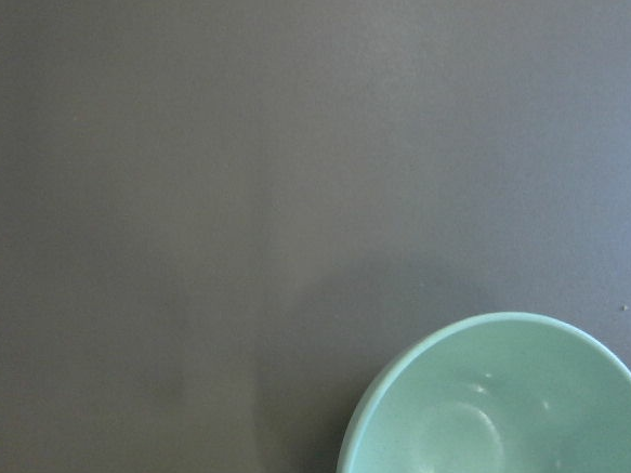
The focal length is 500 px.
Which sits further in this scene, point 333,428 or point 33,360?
point 333,428

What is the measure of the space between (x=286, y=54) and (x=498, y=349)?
17.4 centimetres

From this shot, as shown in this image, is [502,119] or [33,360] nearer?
[33,360]

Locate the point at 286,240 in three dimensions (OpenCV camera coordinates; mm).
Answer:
(-14, 2, 243)

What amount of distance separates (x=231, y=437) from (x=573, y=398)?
0.493ft

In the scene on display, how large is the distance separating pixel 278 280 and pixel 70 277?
9.1 centimetres

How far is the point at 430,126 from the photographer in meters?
0.27

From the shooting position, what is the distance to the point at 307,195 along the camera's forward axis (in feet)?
0.82

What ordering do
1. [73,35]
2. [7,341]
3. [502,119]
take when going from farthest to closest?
[502,119], [73,35], [7,341]

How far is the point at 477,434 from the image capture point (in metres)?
0.23

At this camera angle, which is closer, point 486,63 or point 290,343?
point 290,343

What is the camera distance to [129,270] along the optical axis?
22.5 centimetres

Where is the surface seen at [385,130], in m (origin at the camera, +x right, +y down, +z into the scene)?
(0.037, -0.055, 0.264)

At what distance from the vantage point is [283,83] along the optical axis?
255mm

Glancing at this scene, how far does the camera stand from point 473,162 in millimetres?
272

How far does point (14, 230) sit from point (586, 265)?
28.7 centimetres

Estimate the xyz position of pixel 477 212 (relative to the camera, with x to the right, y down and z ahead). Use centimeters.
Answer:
(8.6, -1.3, 26.8)

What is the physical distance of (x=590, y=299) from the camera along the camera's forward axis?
275mm

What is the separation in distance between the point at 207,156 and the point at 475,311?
0.16m

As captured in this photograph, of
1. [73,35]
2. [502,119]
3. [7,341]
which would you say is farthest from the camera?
[502,119]

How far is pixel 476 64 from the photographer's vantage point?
11.12 inches

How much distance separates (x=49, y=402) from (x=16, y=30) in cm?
16.7

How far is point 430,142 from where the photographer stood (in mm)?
268
